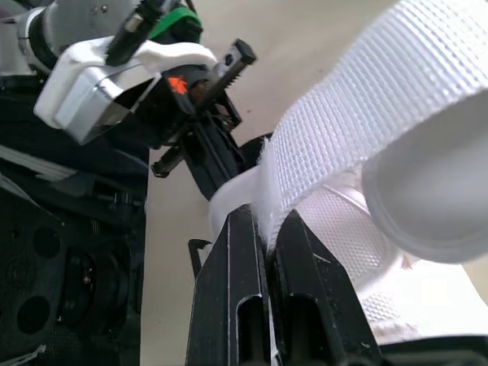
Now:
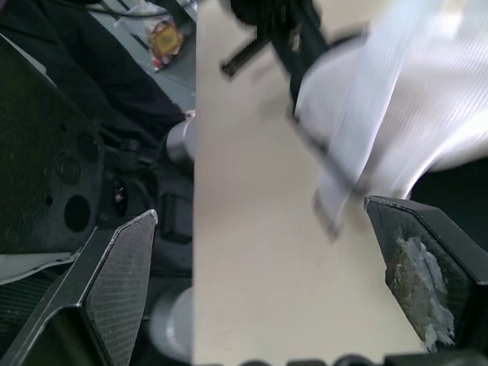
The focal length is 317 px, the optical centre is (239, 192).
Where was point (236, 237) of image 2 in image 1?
[173, 335]
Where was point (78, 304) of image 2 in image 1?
on the gripper
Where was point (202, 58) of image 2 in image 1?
hidden
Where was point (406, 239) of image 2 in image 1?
on the gripper
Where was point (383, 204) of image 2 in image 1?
on the gripper
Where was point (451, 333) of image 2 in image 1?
on the gripper
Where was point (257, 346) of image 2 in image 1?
out of view
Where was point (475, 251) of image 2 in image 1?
on the gripper
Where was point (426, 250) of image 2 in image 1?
on the gripper
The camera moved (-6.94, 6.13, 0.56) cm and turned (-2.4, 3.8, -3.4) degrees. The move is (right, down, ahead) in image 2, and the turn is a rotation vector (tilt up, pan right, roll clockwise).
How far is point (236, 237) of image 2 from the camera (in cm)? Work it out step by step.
Same point in image 1: (173, 335)
Lens distortion: small
Corrected for the turn = (173, 335) rotated by (2.4, -3.8, 3.4) degrees = (144, 317)
Shift in x = 144 − 236 = -92 px
Pixels from centre = 144 − 239 = -95 px
Depth = (focal length × move right − pixels from centre × move ahead) / shift = (317 × (-6.94) − (-95) × 0.56) / (-92) = (-2199.98 − (-53.2)) / (-92) = -2146.78 / (-92) = 23.3 cm
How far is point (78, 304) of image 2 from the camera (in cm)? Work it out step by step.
Same point in image 1: it moves with the camera, so can't triangulate
Depth ≈ 6.0 cm
